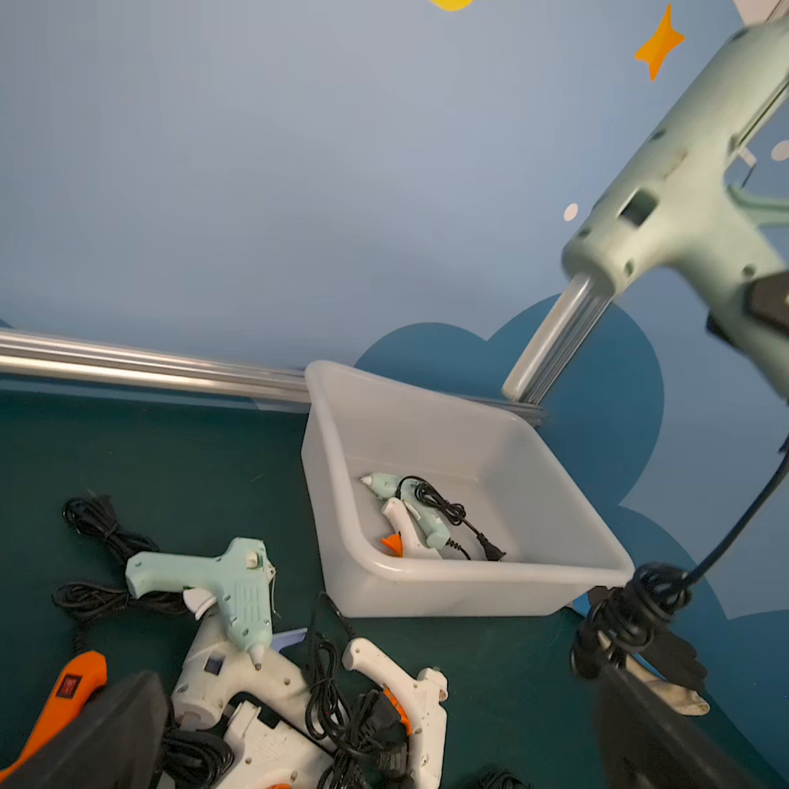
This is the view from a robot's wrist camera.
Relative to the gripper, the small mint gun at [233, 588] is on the left.
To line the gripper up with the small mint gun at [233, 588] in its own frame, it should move 11.8 cm to the left and 17.9 cm down.
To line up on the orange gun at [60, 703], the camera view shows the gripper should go down.
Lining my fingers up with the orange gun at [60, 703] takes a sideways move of 20.6 cm to the left.
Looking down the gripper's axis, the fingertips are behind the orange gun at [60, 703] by 11.0 cm.
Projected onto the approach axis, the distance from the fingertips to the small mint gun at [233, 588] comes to 18.8 cm.
